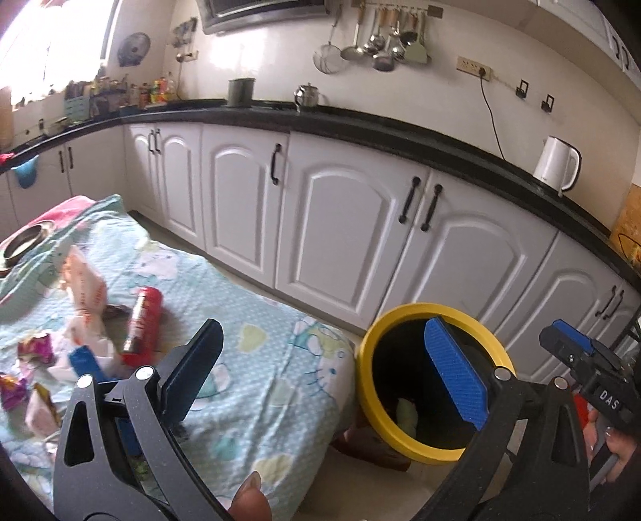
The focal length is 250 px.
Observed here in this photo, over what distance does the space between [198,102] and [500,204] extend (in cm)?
132.7

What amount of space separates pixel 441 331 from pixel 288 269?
0.806 m

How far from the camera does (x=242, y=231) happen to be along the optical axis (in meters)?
0.899

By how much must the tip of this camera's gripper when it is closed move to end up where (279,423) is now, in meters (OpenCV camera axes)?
(-0.034, 0.105, 0.039)

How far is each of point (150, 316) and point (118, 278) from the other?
116 millimetres

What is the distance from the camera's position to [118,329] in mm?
198

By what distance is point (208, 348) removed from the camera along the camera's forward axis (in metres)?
0.088

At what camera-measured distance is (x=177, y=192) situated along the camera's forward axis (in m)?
0.991

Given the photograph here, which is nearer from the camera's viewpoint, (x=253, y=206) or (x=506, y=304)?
(x=506, y=304)

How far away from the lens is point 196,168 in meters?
0.864

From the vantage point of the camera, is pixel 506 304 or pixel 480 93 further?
pixel 480 93

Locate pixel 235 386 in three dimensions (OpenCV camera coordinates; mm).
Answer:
(-76, 119, 191)

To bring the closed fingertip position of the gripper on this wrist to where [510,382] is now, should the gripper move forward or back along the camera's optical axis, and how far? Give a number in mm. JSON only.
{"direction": "back", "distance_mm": 75}

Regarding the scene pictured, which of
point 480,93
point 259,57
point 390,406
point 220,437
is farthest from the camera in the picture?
point 259,57

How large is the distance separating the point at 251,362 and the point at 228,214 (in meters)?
0.778

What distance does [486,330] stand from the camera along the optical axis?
351 millimetres

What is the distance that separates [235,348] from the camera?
0.227 meters

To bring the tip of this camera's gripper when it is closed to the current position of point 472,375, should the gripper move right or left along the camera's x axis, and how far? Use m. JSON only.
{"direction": "right", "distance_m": 0.052}

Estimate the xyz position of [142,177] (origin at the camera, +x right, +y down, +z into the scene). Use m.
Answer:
(-1.011, -0.441, 1.085)

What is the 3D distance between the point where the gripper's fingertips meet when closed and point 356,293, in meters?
0.681

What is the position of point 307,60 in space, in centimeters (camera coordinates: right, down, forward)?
(-6.6, -99.2, 97.0)

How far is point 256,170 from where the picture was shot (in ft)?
2.431

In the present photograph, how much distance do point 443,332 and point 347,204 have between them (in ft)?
1.964

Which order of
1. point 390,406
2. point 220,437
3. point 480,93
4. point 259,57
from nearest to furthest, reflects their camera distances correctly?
point 220,437 < point 390,406 < point 480,93 < point 259,57

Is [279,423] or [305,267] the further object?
[305,267]

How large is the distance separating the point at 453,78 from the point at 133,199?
75.03 inches

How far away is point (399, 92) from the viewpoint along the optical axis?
89.9cm
